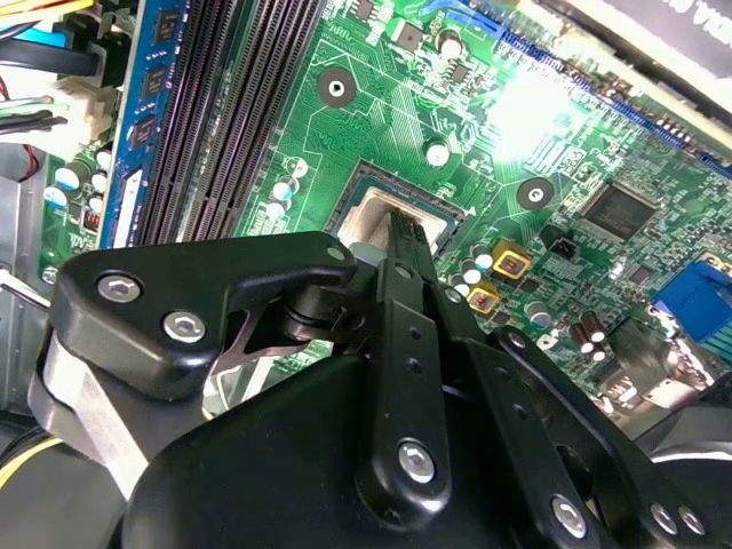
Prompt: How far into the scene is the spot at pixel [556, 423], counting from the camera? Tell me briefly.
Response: Looks like 10.2 centimetres.

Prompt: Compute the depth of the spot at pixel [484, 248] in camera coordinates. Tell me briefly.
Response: 16.4 centimetres or so.

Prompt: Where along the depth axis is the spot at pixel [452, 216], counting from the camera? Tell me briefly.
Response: Somewhere near 15.8 centimetres.

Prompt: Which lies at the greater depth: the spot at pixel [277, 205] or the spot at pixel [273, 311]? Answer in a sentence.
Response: My answer is the spot at pixel [277, 205].

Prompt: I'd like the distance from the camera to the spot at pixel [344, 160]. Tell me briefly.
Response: 15.3 centimetres, roughly.

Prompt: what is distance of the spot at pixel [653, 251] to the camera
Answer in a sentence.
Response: The camera is 16.6 centimetres from the spot at pixel [653, 251].

